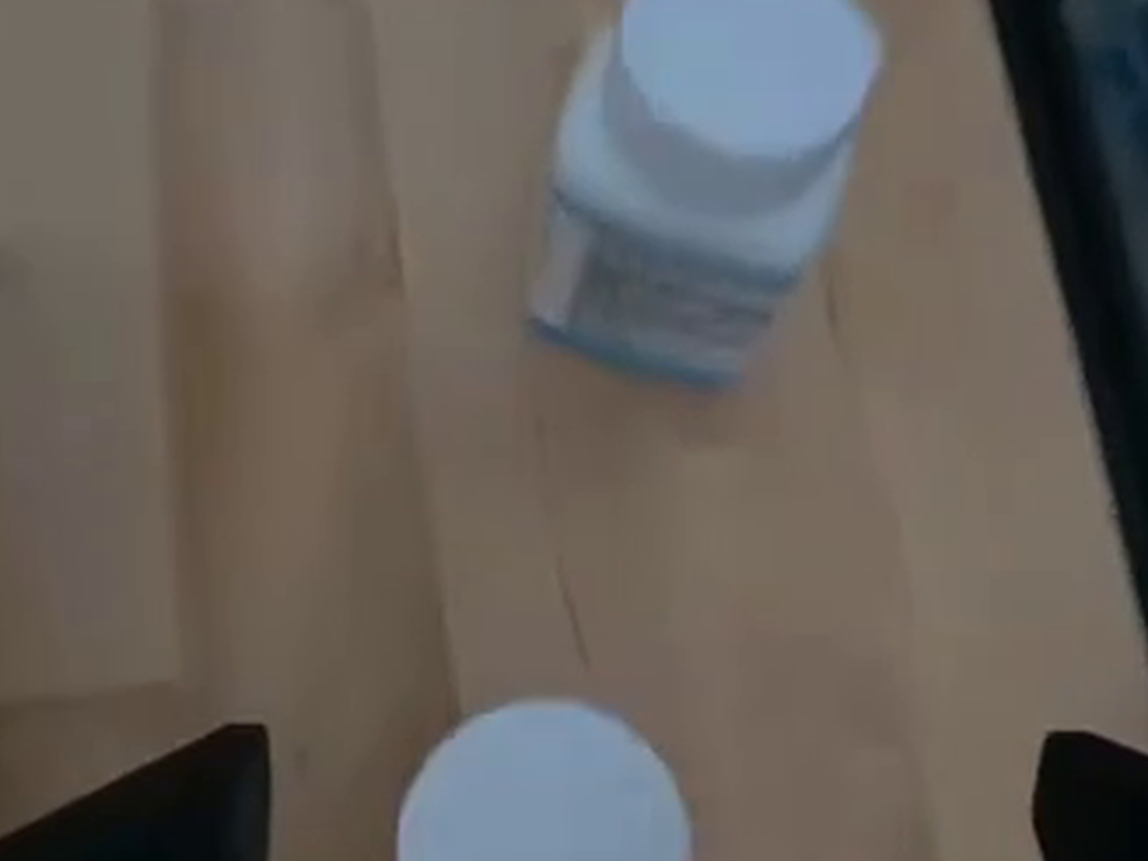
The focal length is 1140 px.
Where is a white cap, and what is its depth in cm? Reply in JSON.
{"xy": [540, 827], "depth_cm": 14.4}
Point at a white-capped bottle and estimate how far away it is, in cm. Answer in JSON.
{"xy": [712, 117], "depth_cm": 16.4}
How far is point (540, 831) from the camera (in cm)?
14.4
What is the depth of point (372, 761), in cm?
21.9
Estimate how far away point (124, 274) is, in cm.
23.4
